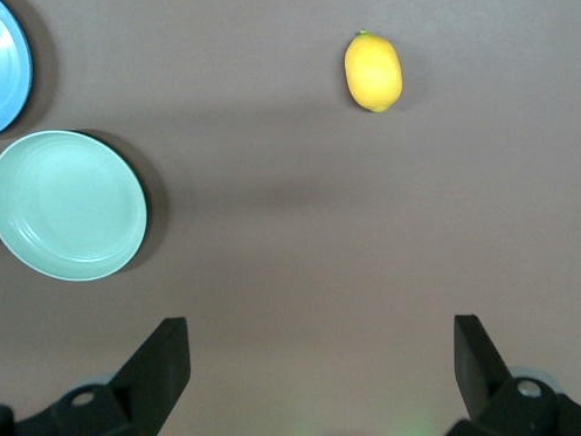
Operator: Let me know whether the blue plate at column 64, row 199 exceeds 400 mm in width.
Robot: no
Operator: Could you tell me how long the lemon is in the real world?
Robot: 84 mm
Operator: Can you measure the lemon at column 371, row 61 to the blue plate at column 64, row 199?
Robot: 427 mm
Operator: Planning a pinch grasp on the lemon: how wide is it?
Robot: 60 mm
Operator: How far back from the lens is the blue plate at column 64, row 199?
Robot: 573 mm
